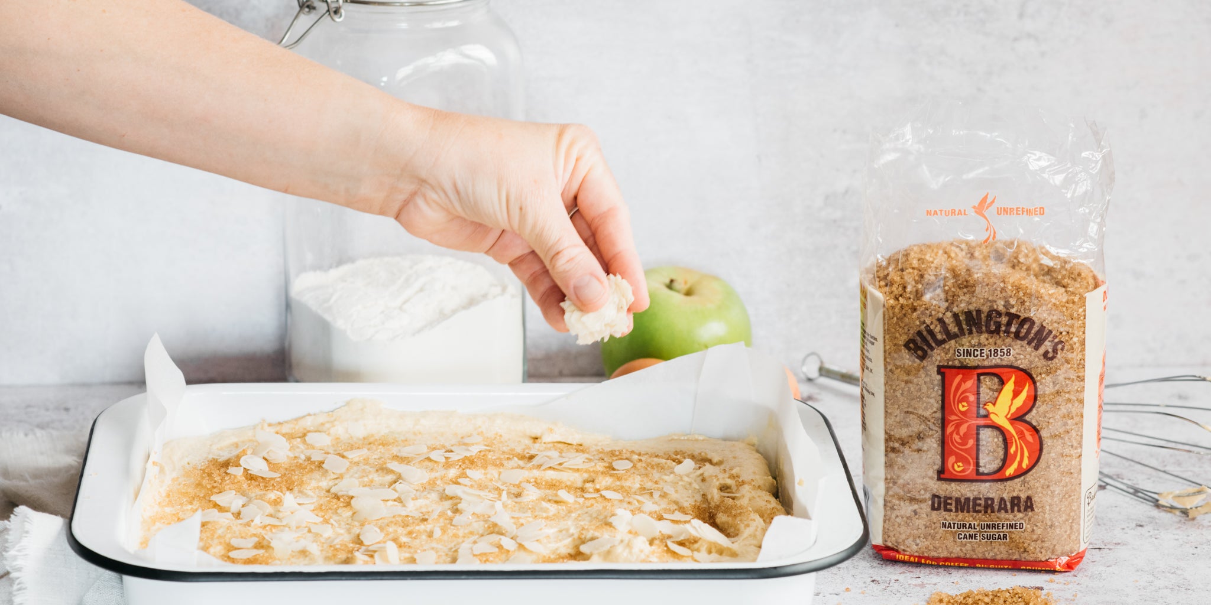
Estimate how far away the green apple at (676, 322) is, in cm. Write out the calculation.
Endpoints: (600, 344), (747, 311)
True size ≈ 6.9 cm
Size in the image = √((747 - 600)² + (344 - 311)²) = 151 px
Focal length ≈ 2300 px
Depth = focal length · true size / size in the image = 2300 · 6.9 / 151 = 105.1 cm
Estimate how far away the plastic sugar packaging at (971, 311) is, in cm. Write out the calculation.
Endpoints: (992, 110), (971, 566)
True size ≈ 17.2 cm
Size in the image = √((992 - 971)² + (566 - 110)²) = 456 px
Depth = focal length · true size / size in the image = 2300 · 17.2 / 456 = 86.8 cm
